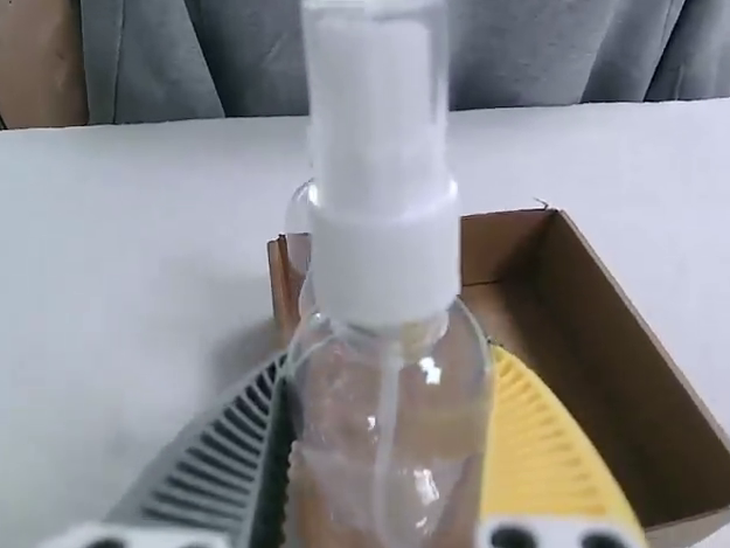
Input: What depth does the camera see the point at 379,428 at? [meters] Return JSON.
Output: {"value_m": 0.092}
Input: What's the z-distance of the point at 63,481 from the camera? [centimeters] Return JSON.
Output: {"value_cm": 22.9}
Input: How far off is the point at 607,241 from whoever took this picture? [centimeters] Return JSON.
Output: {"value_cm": 35.3}
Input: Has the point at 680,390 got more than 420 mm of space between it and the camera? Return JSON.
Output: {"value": false}
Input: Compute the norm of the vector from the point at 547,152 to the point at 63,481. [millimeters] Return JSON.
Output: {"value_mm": 381}
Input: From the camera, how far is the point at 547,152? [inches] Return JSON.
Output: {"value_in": 16.5}
